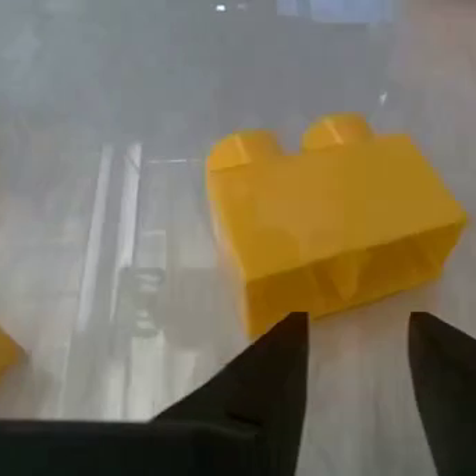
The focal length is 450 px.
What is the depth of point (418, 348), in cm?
9.3
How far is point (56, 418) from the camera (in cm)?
11.5
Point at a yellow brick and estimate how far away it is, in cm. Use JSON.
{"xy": [333, 221], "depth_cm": 11.4}
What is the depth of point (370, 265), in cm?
11.9
